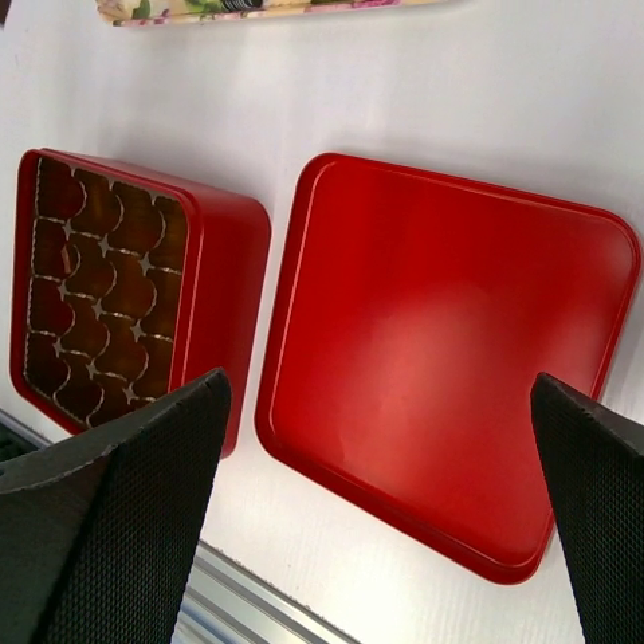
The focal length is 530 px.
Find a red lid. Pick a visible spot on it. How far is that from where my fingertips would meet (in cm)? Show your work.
Where the fingertips would meet: pixel (378, 385), depth ≈ 14.9 cm
Red lid: pixel (435, 289), depth ≈ 26.9 cm
Forward = object depth - fingertip depth = 26.9 - 14.9 = 12.0 cm
Right of the fingertips ≈ 2.7 cm
Down from the fingertips ≈ -3.4 cm
Distance = √(forward² + right² + down²) = √(12.0² + 2.7² + (-3.4)²) = 12.8 cm
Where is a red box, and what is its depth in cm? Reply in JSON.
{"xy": [215, 291], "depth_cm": 29.6}
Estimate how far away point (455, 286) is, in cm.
26.3
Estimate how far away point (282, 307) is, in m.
0.320
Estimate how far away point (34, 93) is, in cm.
44.3
